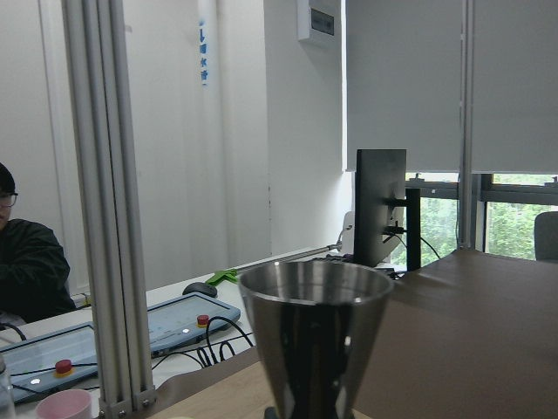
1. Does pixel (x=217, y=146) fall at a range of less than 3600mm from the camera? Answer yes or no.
Yes
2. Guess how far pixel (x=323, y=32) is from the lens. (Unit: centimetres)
275.3cm
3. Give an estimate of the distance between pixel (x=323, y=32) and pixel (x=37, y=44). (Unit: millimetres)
1740mm
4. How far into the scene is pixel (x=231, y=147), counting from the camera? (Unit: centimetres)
264.4cm
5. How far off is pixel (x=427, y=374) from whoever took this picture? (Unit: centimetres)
62.4cm
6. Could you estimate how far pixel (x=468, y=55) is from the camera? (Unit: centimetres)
131.3cm
